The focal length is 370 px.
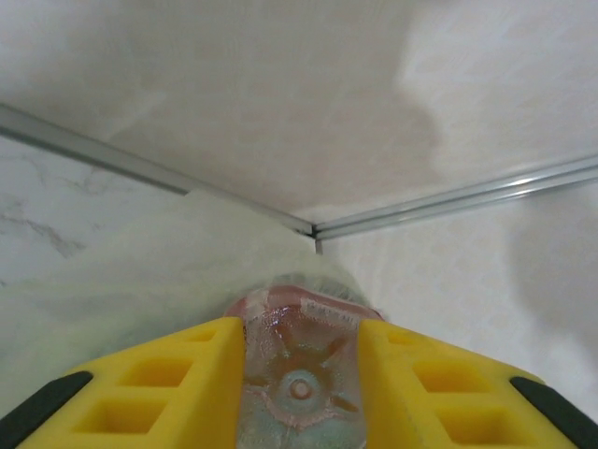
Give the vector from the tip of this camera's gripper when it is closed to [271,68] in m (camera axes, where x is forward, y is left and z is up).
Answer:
(0.220, 0.024, 0.163)

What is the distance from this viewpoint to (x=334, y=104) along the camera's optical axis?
0.37 meters

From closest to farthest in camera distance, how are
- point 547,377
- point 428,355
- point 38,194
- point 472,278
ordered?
point 428,355 < point 38,194 < point 547,377 < point 472,278

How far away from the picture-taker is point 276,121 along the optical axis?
39.7cm

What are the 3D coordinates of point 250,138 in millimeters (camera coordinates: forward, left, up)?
(431, 55, 99)

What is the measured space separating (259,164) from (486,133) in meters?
0.29

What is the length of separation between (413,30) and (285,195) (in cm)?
37.7

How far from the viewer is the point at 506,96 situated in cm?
37.3

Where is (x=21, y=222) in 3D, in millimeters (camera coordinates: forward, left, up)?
(324, 247, 1)

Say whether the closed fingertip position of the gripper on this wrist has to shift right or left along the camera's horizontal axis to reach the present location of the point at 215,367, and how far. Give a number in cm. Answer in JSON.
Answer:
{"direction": "left", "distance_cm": 1.7}

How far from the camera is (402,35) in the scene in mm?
285

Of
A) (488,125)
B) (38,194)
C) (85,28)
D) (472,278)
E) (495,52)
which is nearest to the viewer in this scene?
(85,28)

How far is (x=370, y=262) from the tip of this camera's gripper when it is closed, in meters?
0.66

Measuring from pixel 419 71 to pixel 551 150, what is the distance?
307 millimetres

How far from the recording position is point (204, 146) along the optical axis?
0.44 meters

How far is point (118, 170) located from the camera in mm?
420

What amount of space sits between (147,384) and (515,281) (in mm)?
648

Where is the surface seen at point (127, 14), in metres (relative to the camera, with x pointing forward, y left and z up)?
(0.254, 0.119, 0.146)

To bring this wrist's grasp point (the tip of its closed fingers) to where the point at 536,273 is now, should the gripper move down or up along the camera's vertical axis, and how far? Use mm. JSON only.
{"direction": "down", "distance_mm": 51}

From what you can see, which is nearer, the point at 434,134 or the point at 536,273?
the point at 434,134

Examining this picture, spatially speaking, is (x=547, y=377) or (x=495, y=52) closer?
(x=495, y=52)

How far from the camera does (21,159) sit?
335 millimetres

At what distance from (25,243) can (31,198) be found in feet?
0.14

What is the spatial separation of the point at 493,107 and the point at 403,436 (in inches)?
16.45

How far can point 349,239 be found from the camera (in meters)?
0.77

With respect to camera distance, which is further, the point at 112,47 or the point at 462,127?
the point at 462,127

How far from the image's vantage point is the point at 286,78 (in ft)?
1.08
